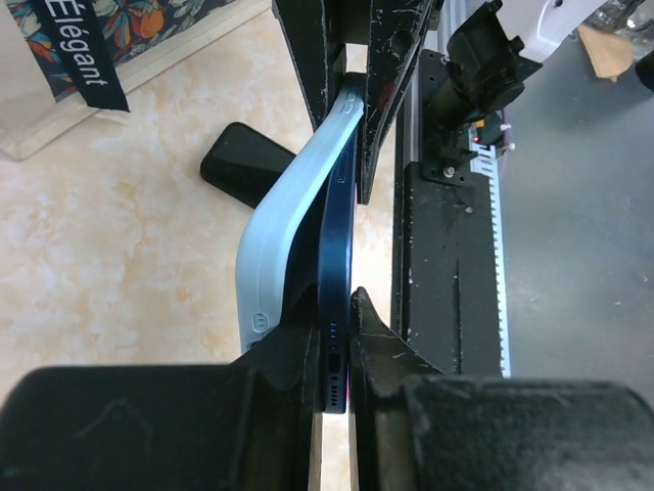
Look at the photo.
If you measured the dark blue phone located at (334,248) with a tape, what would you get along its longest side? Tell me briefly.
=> It's about 3.0in long.
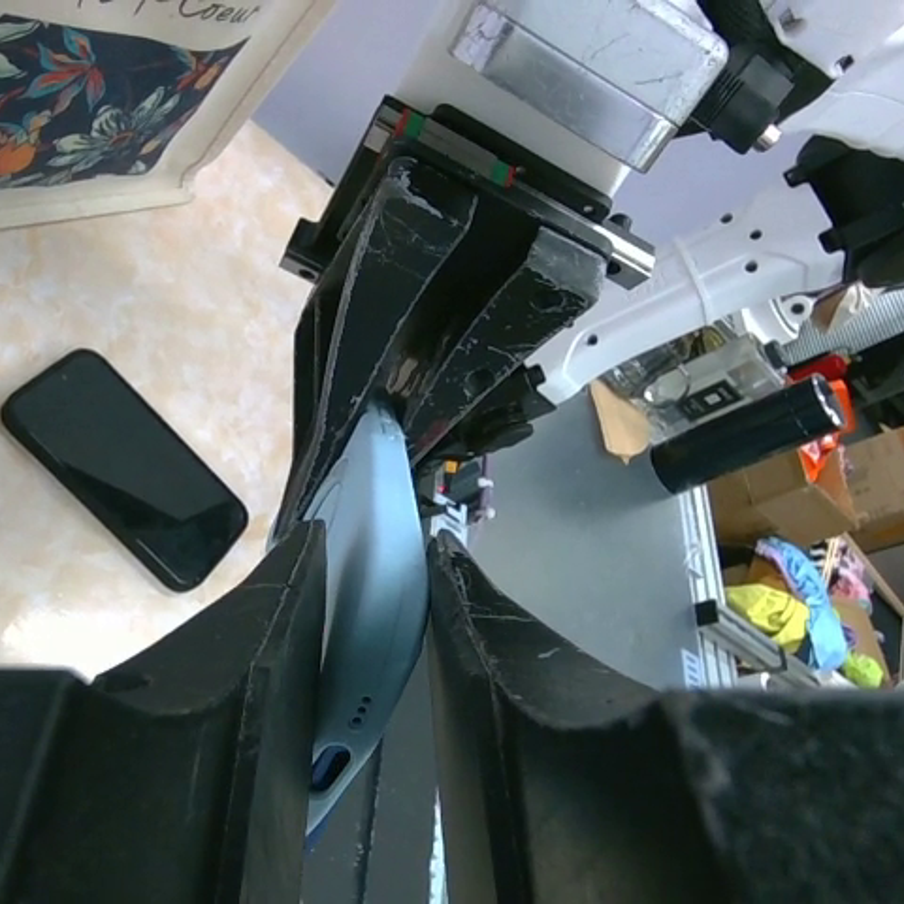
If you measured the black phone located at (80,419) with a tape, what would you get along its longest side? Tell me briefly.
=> It's about 5.9in long.
